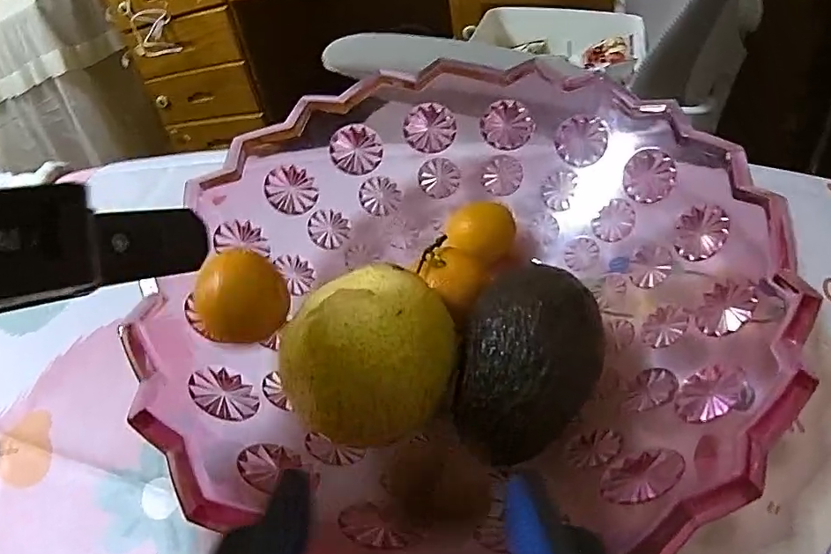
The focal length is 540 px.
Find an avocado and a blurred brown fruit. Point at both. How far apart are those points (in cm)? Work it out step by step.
Avocado: at (526, 369), depth: about 17.7 cm
Blurred brown fruit: at (438, 485), depth: about 18.2 cm
Difference in the image plane: about 5.0 cm
Depth difference = 18.2 - 17.7 = 0.5 cm
Distance = sqrt(difference in the image plane^2 + depth difference^2) = sqrt(5.0^2 + 0.5^2) = 5.0 cm
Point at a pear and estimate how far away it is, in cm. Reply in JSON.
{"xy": [367, 351], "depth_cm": 17.1}
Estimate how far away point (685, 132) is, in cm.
21.9
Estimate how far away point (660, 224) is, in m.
0.229
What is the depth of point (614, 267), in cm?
24.4
